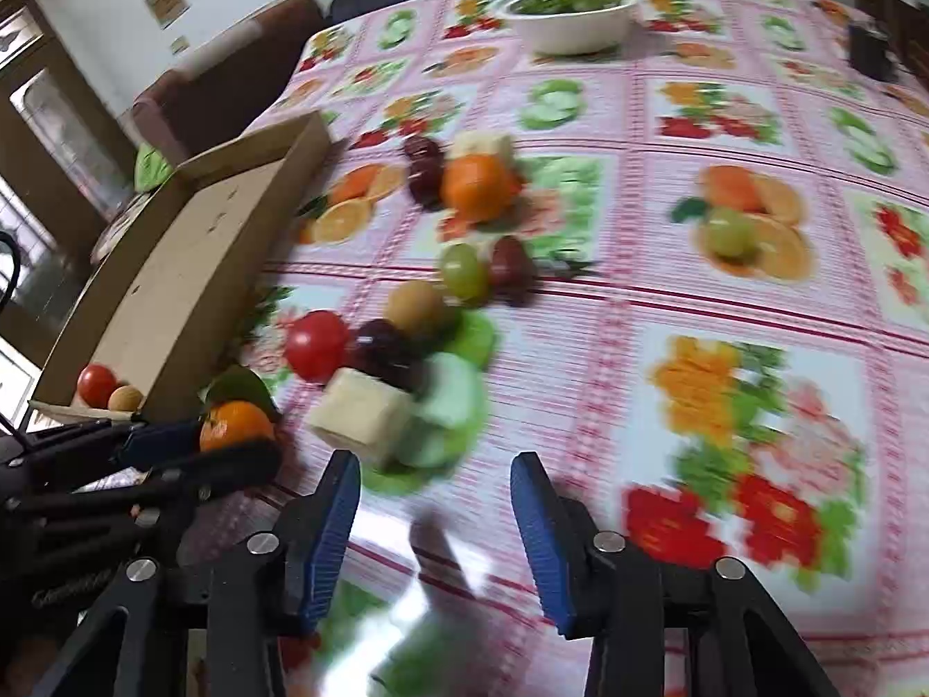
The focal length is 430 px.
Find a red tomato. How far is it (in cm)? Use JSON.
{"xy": [319, 336], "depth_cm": 17.2}
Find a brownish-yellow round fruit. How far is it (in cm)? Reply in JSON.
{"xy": [415, 308], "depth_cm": 17.2}
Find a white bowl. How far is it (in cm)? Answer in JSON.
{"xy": [566, 32], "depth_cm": 28.1}
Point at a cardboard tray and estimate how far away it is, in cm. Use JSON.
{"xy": [157, 314], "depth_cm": 28.0}
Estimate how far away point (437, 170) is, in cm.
22.9
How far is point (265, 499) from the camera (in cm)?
16.3
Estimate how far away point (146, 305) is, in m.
0.296
